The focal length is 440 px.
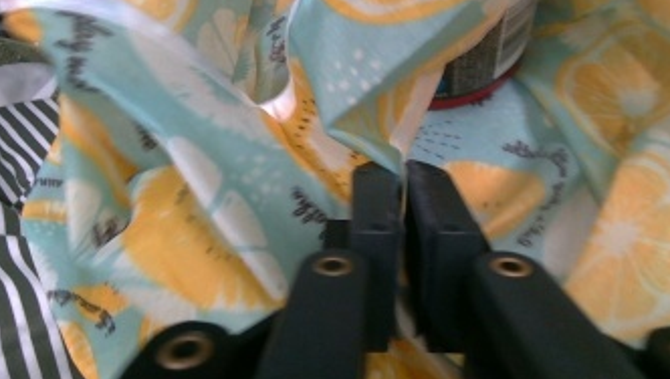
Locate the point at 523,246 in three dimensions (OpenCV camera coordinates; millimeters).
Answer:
(56, 17, 126)

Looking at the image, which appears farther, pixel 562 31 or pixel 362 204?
pixel 562 31

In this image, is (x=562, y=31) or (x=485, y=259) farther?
(x=562, y=31)

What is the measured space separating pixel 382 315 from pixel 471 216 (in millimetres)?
24

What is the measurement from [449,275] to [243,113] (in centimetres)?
5.8

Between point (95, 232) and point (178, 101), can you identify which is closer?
point (178, 101)

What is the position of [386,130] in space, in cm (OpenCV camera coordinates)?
(1.2, -1.4, 9.9)

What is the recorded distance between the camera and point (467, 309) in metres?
0.074

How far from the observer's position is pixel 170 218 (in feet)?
0.416

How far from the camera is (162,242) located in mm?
117

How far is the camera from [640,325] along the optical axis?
0.304ft

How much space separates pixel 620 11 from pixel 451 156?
0.223ft

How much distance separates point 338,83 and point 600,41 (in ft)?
0.350

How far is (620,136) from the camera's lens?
0.423ft

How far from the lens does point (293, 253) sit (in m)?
0.101

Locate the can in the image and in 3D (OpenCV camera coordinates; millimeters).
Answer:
[477,61], at (44, -39, 131)

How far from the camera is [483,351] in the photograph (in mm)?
67

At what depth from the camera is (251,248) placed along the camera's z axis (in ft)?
0.327
